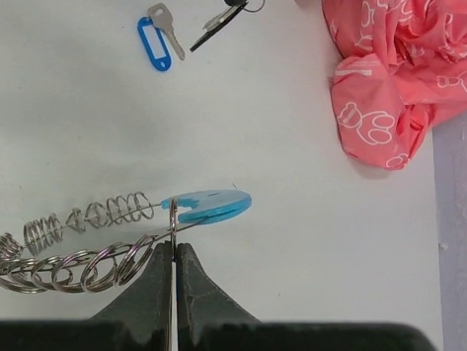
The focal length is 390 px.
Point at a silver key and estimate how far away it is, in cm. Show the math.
Pixel: (162, 18)
Opposite edges: (154, 5), (184, 56)
Span in the image = sqrt((184 - 154)^2 + (56 - 5)^2) = 59 px
Physical span: about 5.1 cm
Distance from the camera = focal length * physical span / span in the image = 390 * 5.1 / 59 = 33.7 cm
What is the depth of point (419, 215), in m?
0.554
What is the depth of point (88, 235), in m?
0.303
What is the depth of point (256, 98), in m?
0.401
